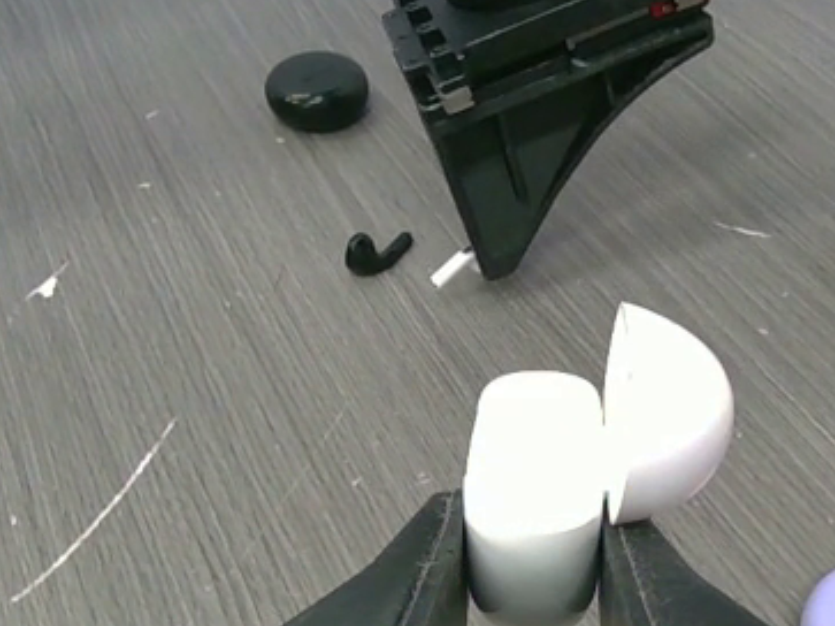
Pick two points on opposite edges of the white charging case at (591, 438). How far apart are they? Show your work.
Real size ≈ 4.9 cm
Endpoints: (469, 568), (691, 334)
Size in pixels = √((691 − 469)² + (568 − 334)²) = 323 px
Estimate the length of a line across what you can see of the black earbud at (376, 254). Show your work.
Real size ≈ 2.5 cm
Endpoints: (346, 254), (405, 254)
Size in pixels = 405 − 346 = 59 px
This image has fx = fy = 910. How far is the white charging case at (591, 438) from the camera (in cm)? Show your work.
Depth = focal length × real size / size in pixels = 910 × 4.9 / 323 = 13.8 cm
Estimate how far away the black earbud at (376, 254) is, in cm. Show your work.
Depth = focal length × real size / size in pixels = 910 × 2.5 / 59 = 38.6 cm
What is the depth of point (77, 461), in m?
0.312
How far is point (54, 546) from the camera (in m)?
0.291
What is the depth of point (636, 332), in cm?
14.1
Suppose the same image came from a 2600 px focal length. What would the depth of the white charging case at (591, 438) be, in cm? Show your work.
Depth = focal length × real size / size in pixels = 2600 × 4.9 / 323 = 39.4 cm
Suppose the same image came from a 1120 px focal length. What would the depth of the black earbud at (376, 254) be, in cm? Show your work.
Depth = focal length × real size / size in pixels = 1120 × 2.5 / 59 = 47.5 cm
